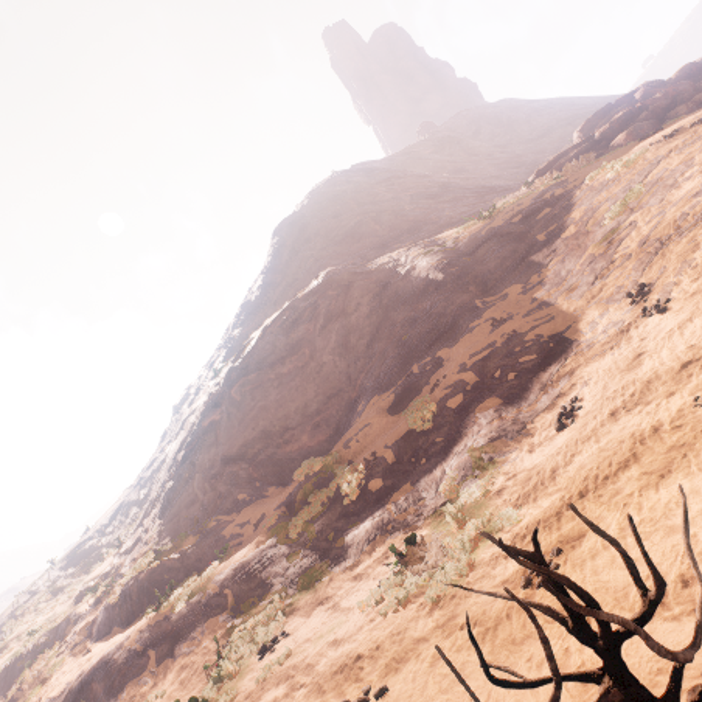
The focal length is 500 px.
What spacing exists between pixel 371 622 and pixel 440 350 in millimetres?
9786

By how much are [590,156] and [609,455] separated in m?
17.9

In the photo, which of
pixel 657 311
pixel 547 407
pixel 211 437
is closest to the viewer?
pixel 657 311

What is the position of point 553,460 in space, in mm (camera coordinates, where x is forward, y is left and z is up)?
(8744, -3658, -1978)

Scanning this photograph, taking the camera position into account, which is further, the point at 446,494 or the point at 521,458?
the point at 446,494

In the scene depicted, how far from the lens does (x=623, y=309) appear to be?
10.7 m

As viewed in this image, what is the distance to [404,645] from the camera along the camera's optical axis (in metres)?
6.84

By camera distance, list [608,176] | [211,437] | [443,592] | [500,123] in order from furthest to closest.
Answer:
[500,123], [211,437], [608,176], [443,592]

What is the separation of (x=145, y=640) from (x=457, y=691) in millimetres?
13340

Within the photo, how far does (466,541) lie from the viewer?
848 cm

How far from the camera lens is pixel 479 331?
15293mm

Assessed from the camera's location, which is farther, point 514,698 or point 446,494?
point 446,494

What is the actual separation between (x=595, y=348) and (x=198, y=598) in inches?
517

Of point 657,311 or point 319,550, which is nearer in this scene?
point 657,311

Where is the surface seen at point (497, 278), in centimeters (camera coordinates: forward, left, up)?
(1732, -517, 251)

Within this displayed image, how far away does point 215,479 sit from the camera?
71.1ft

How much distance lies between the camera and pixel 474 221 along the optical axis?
22.8m

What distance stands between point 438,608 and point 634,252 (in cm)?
959

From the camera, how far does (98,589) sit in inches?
956

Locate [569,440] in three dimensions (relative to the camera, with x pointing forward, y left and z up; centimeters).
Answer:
(887, -399, -164)

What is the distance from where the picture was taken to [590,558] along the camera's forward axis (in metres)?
5.60

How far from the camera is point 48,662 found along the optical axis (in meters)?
21.6

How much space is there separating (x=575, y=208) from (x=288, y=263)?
86.8 feet
